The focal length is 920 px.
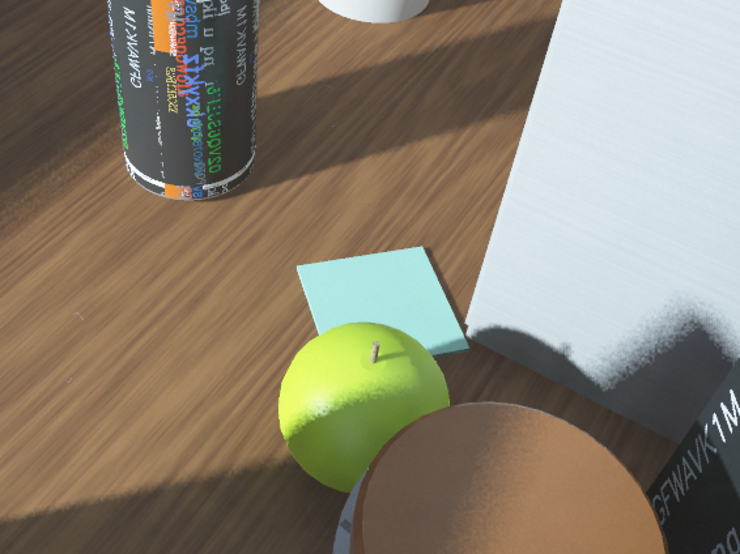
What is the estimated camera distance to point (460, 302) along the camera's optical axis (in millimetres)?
431

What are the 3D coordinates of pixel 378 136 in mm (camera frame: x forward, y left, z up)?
(504, -5, 77)

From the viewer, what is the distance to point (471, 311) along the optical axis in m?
0.416

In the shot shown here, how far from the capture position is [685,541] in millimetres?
305

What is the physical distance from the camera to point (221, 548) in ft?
1.113

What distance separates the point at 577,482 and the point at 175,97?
0.247 meters

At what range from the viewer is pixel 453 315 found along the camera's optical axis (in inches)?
16.63

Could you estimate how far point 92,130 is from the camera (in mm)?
481

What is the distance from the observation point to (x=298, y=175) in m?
0.476

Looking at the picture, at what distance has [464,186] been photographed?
1.590ft

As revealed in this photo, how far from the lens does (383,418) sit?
0.320 metres

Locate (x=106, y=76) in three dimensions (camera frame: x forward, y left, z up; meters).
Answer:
(0.512, 0.148, 0.113)

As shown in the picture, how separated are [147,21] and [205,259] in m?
0.113

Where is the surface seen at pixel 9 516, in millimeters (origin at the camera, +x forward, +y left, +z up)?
(337, 133, -88)
